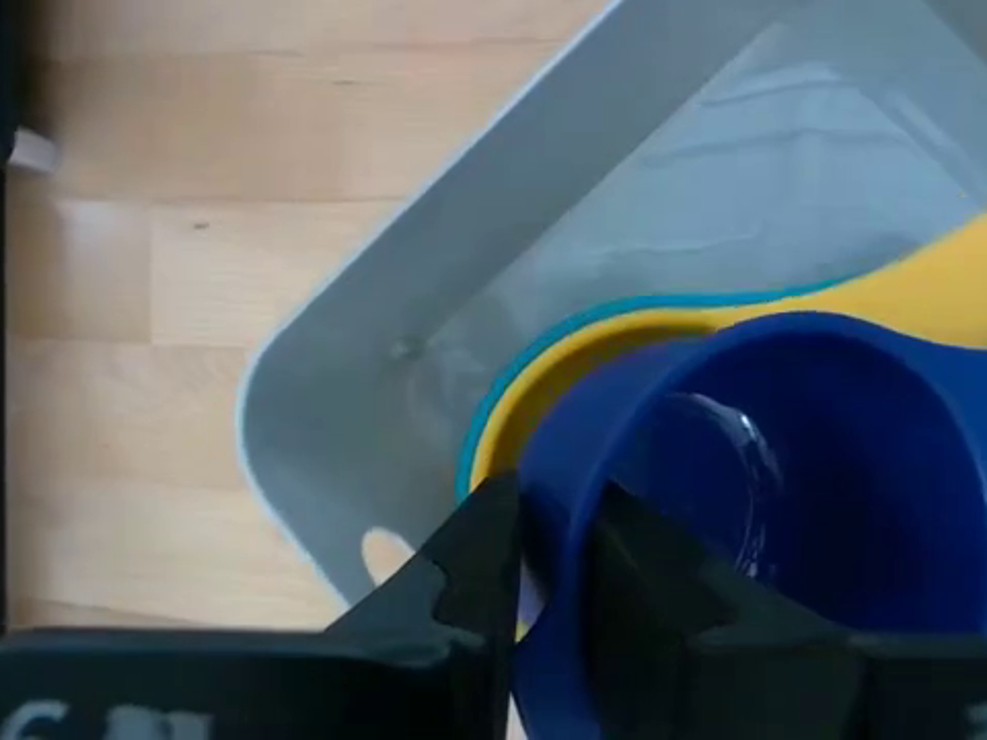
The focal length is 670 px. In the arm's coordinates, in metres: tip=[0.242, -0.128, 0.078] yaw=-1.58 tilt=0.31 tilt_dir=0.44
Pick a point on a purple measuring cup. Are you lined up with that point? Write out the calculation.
Purple measuring cup: pixel (800, 516)
Spot straight below the gripper: (556, 412)
Offset right in the image ≈ 0.055 m
Offset up in the image ≈ -0.015 m
Image right, in the arm's axes = (cos(yaw), sin(yaw)) = (cos(-1.58), sin(-1.58)) = (-0.009, -1.000)
Image up, in the arm's axes = (-sin(yaw), cos(yaw)) = (1.000, -0.009)
Move = offset right · image right + offset up · image up = 0.055 · (-0.009, -1.000) + (-0.015) · (1.000, -0.009) = (-0.015, -0.055) m
Target = tip + move = (0.242, -0.128) + (-0.015, -0.055) = (0.227, -0.183) m
Length of the move = √((-0.015)² + (-0.055)²) = 0.057 m
Lined up (within 0.02 m)? 0.057 ≥ 0.02, so no
